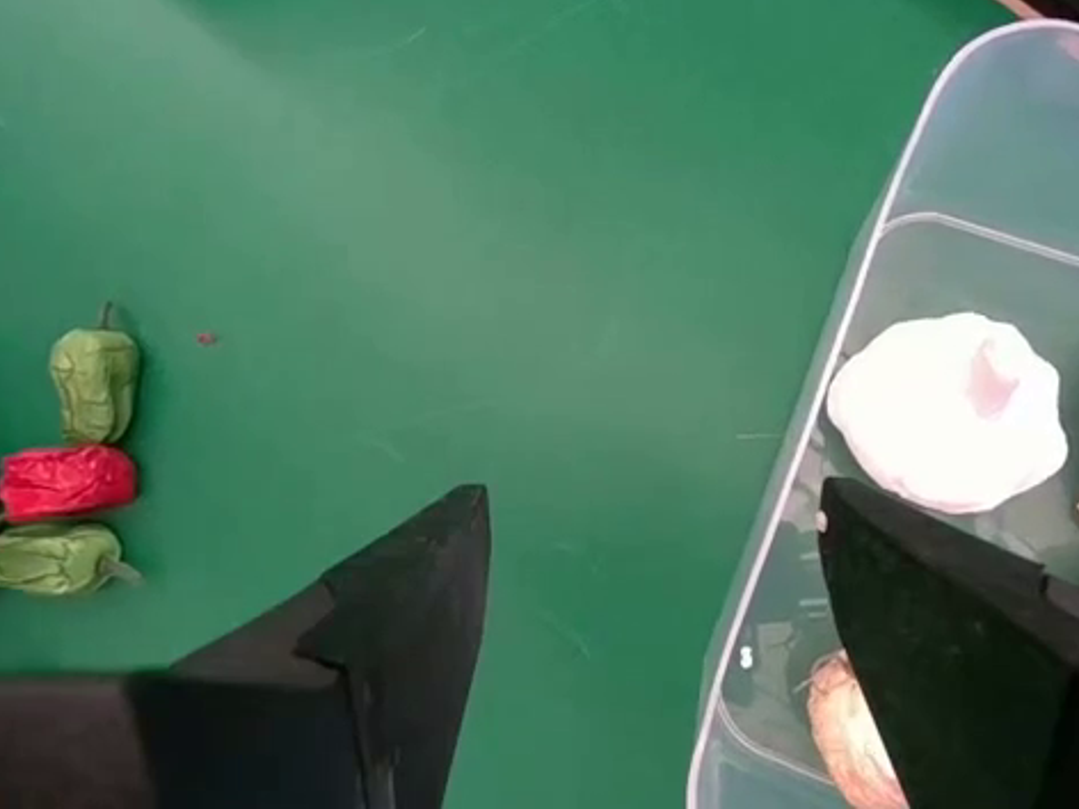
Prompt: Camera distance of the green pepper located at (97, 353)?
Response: about 23 centimetres

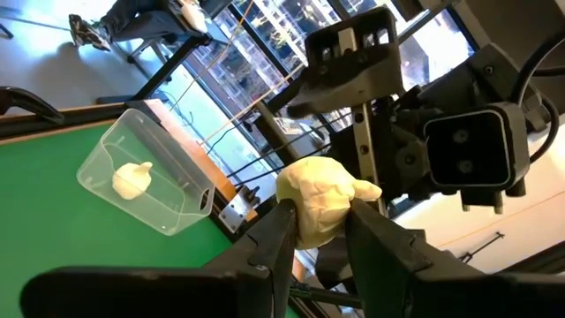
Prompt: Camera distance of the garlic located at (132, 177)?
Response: about 44 centimetres

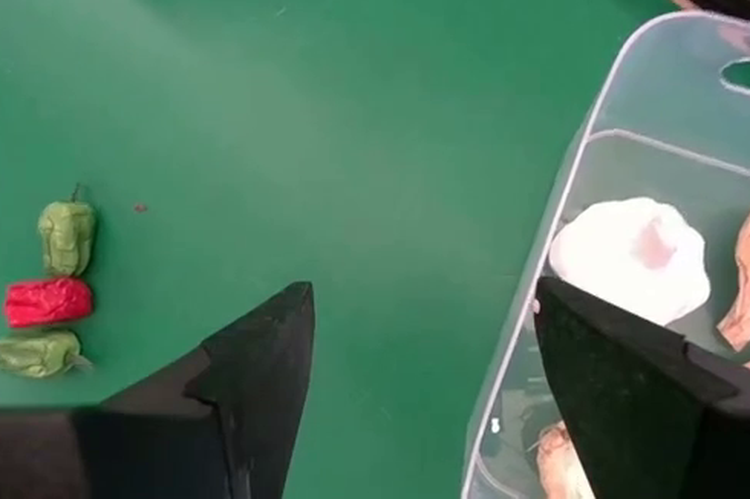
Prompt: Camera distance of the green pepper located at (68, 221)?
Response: about 24 centimetres

